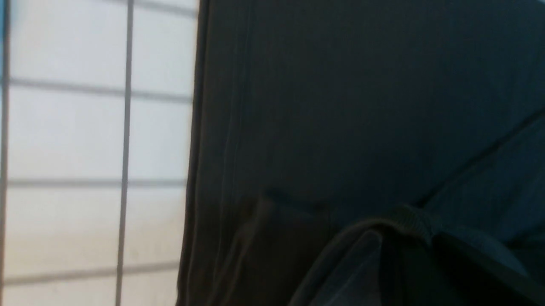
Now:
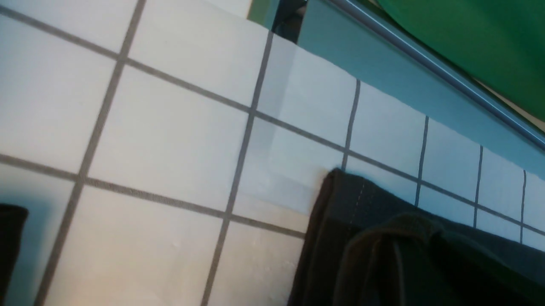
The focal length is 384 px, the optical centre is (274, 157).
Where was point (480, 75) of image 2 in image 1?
out of view
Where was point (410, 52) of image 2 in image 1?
out of view
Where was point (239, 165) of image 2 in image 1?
out of view
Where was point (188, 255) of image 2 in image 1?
out of view
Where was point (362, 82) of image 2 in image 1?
out of view
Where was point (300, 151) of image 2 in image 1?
out of view
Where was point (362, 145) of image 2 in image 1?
out of view
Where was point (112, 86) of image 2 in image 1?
out of view
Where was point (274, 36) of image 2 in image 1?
out of view
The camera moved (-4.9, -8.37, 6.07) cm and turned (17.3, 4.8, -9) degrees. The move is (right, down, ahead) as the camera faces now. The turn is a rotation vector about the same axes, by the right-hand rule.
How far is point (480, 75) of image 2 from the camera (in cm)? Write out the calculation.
Same point in image 1: out of view, so can't triangulate
Estimated depth ~ 18.3 cm
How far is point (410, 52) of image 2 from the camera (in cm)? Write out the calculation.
Same point in image 1: out of view, so can't triangulate
Estimated depth ~ 17.5 cm
